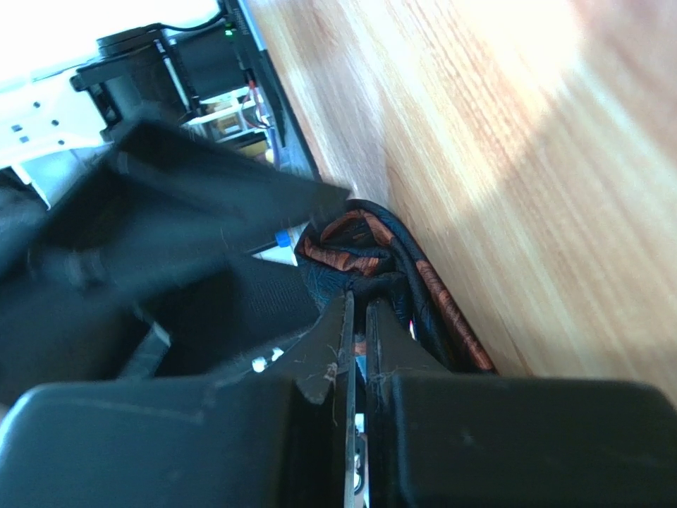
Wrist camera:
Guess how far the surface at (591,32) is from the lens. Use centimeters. 4.3 cm
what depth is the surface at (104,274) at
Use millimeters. 141 mm
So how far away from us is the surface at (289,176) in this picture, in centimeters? 15.3 cm
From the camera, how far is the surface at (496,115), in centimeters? 6.6 cm
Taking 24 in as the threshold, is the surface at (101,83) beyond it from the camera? no
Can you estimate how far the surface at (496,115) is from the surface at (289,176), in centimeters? 9.5 cm
